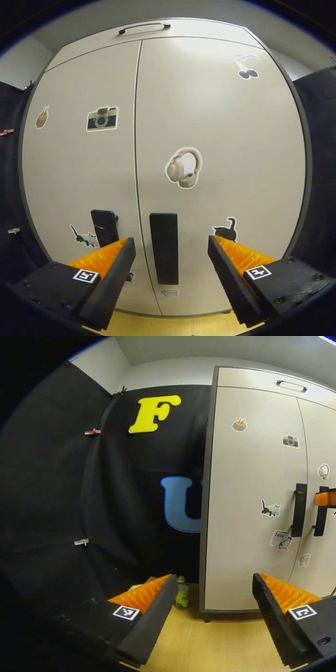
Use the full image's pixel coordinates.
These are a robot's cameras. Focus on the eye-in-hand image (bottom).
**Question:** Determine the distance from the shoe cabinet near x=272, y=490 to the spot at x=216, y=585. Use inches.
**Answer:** Approximately 12.9 inches

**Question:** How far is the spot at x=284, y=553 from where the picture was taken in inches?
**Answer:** Approximately 11.8 inches

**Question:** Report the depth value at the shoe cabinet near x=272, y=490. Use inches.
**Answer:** Approximately 11.7 inches

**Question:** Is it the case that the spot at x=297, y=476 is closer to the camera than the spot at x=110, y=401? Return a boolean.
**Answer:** True

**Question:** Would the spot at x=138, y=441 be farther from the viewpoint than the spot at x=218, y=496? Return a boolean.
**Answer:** True

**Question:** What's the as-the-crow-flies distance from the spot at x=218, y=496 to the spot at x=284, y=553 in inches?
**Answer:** Approximately 9.8 inches

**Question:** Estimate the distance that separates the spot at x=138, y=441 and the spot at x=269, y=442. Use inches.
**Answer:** Approximately 26.5 inches

